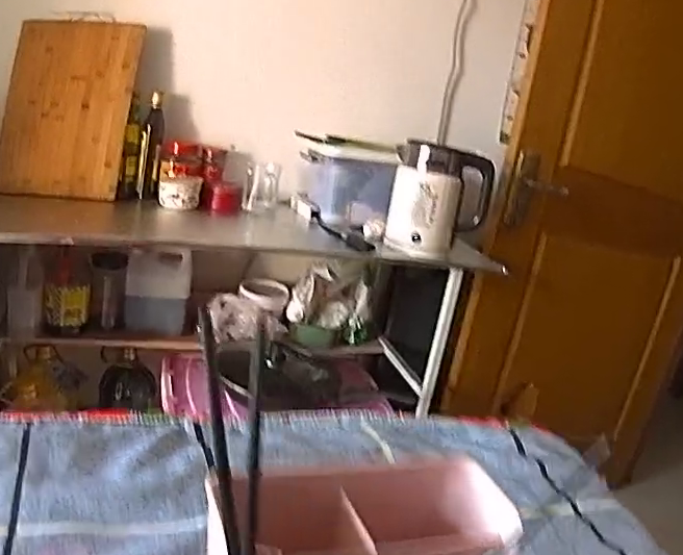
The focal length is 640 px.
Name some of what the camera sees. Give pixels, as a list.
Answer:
- pink utensil holder [389,550]

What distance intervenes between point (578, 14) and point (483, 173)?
0.501 meters

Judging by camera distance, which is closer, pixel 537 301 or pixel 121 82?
pixel 121 82

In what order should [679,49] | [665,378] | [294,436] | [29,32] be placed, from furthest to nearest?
[665,378] > [679,49] > [29,32] > [294,436]

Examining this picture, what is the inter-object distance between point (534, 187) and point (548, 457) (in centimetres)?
97.7

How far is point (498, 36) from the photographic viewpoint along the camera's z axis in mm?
1734

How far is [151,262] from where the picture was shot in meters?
1.503

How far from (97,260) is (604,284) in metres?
1.311

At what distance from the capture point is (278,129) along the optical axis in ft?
5.388

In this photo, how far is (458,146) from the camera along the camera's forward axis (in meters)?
1.801

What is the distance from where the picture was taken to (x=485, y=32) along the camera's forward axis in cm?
171.8

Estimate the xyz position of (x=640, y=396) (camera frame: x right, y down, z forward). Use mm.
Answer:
(944, 332, 1842)

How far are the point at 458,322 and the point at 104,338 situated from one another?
877 mm

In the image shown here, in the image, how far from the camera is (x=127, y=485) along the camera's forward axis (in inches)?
18.51

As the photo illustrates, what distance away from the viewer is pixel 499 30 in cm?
172.9

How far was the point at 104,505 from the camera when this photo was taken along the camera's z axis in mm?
441

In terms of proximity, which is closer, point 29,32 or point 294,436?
point 294,436

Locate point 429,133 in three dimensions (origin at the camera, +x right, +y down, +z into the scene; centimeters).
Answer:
(24.1, -41.0, 176.3)
